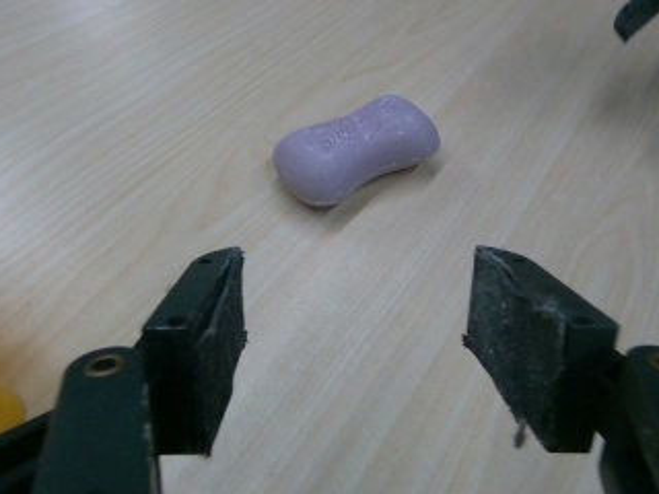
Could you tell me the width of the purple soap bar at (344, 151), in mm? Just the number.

36

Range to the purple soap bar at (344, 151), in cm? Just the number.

22.9

